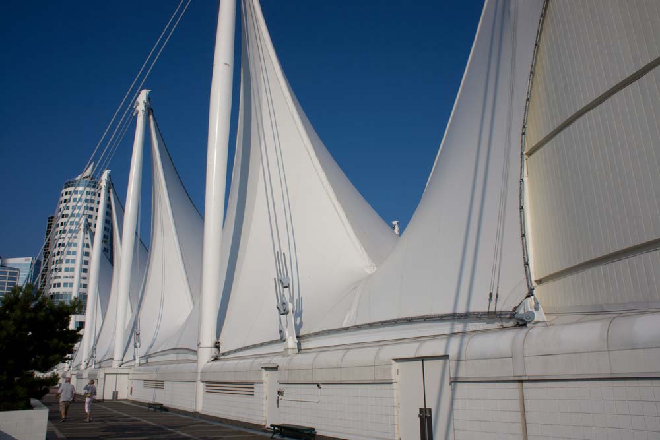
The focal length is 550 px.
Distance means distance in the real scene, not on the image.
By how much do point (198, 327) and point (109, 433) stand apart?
5.24 m

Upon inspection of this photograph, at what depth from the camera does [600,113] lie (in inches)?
274

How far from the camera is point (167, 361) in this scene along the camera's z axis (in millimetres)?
19953

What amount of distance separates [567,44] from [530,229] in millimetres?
2689

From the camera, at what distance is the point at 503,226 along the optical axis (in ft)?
27.5

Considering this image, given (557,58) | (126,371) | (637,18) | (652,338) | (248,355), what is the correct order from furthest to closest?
1. (126,371)
2. (248,355)
3. (557,58)
4. (637,18)
5. (652,338)

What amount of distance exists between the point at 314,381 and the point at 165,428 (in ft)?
13.9

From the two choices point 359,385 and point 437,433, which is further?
point 359,385

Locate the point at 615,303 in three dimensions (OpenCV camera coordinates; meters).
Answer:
(3.32, 0.97, 6.36)

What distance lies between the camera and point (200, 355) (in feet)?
49.1

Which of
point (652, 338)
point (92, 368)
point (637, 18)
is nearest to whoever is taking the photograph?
point (652, 338)

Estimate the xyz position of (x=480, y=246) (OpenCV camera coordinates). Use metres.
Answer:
(2.37, 0.41, 8.59)

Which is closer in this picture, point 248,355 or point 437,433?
point 437,433

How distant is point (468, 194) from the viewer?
30.3 feet

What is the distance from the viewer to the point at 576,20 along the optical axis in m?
7.63

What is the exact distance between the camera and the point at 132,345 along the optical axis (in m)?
28.7

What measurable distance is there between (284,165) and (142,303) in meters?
16.0

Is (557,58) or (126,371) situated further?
(126,371)

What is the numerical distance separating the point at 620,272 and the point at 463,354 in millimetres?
2106

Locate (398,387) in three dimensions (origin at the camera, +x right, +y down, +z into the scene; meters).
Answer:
(1.01, 2.46, 8.01)

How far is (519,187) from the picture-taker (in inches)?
331

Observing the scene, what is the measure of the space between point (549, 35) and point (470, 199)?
277 centimetres

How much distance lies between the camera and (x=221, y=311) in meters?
16.5
